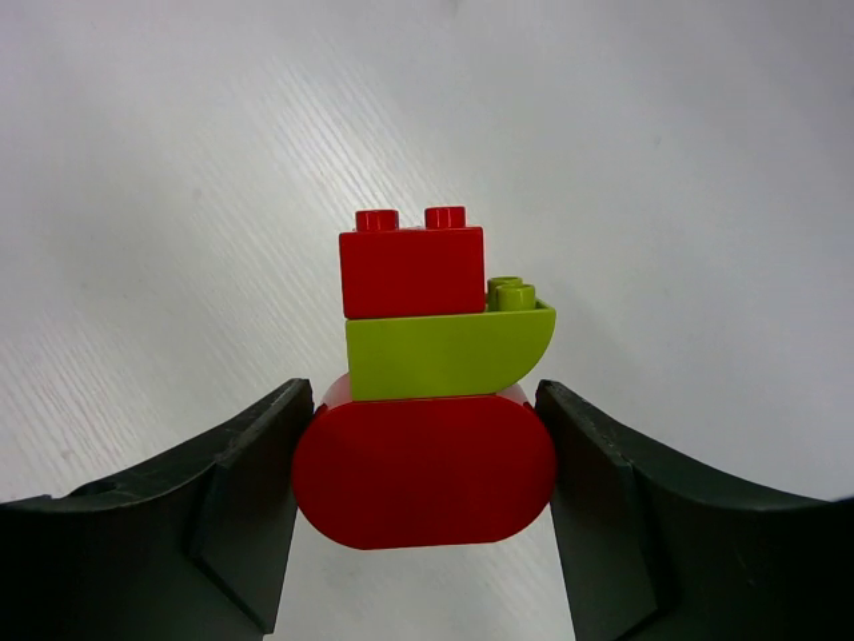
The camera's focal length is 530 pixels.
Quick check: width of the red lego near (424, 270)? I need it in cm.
1.9 centimeters or so.
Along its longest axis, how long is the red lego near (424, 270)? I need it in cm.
I make the red lego near (424, 270) about 3.1 centimeters.
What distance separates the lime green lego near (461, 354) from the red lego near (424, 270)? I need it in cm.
About 2.0 centimeters apart.
